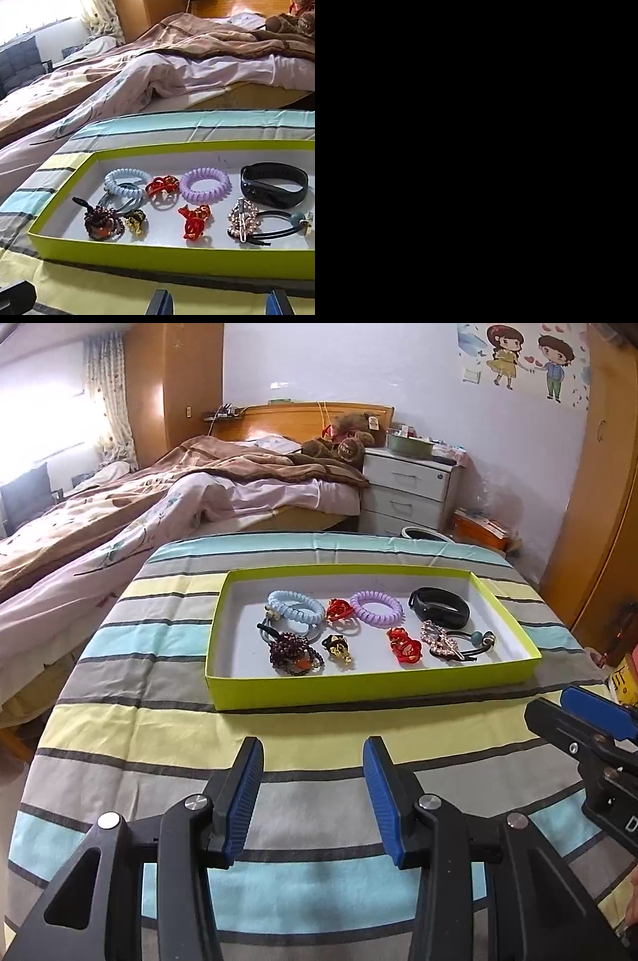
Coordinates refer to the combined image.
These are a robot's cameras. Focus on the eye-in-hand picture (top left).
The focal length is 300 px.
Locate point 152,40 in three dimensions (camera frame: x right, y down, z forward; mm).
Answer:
(-78, -914, 2189)

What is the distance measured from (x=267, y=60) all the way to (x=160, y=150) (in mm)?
923

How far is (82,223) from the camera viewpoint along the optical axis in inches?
11.94

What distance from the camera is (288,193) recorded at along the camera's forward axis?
23.5 cm

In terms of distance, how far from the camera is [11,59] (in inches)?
95.93

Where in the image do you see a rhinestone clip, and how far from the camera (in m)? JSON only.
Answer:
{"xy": [243, 217], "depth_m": 0.236}

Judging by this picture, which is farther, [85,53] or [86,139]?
[85,53]

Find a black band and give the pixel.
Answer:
[274, 186]

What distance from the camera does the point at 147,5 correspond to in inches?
89.73

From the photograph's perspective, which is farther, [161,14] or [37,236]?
[161,14]

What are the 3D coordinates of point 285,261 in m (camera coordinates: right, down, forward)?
(0.082, 0.066, 0.170)

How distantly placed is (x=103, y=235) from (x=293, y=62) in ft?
3.691

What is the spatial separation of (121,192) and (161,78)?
0.684m

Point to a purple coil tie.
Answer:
(206, 183)

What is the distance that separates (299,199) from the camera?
23.7cm

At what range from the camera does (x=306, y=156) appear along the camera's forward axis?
0.280 m

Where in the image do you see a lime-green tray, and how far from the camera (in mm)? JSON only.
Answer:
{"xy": [200, 260], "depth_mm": 194}

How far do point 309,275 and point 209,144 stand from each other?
0.600 ft

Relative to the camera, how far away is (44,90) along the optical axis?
1.476 metres

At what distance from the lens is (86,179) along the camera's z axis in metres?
0.355
